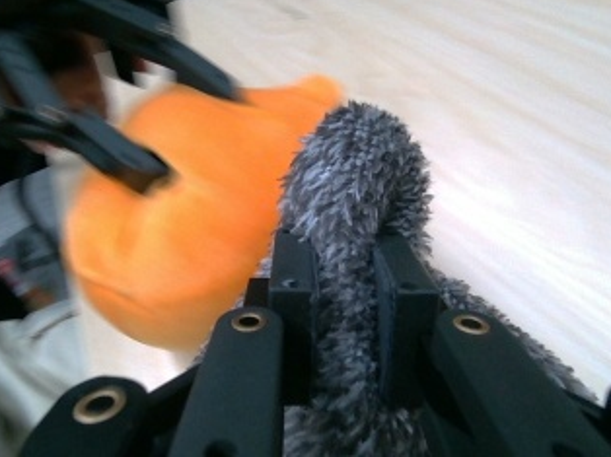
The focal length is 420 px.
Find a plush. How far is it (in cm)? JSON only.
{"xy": [166, 247], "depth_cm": 14.8}
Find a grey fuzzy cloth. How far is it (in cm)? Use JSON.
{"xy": [359, 179], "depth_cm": 9.1}
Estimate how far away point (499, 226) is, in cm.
20.7
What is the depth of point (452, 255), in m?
0.205
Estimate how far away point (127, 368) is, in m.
0.215
